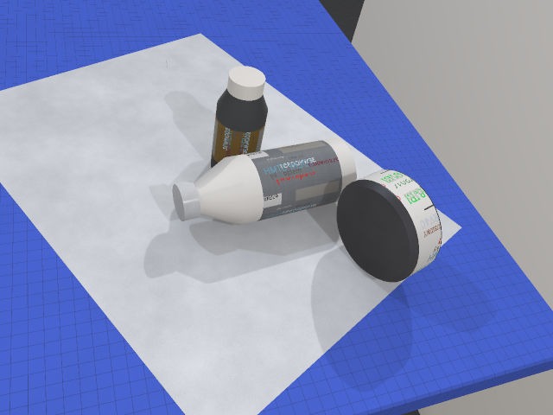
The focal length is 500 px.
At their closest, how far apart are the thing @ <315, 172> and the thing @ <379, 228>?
0.9 cm

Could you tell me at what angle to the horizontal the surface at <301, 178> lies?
44°

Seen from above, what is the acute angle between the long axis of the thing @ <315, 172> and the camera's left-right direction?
25°

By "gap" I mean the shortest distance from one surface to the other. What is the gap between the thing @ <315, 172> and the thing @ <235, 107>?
0.6 cm

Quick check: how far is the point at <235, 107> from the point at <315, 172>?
8.4 cm

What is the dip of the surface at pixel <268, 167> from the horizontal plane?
14°

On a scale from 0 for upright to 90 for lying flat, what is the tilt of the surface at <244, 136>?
0°

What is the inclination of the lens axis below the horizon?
46°

